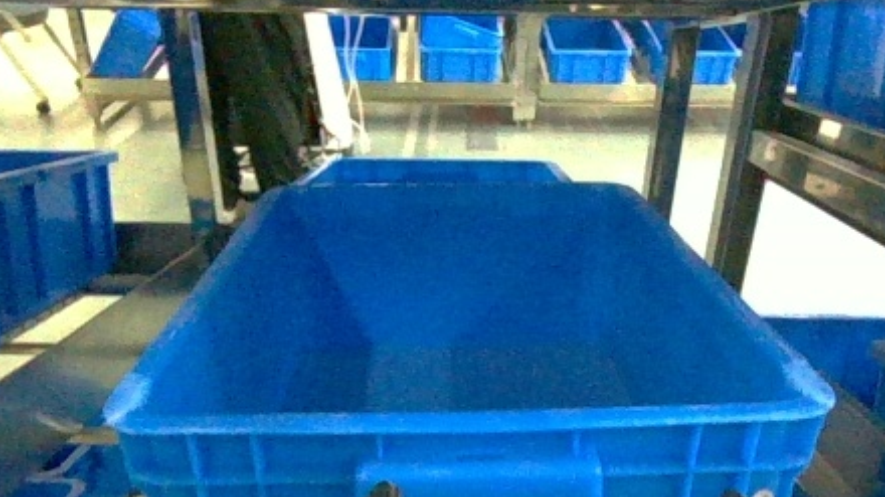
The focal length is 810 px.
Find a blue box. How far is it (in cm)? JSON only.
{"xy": [483, 347], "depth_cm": 77.7}
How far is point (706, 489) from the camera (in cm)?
36.3
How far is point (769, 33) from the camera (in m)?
0.995
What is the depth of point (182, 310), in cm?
46.2
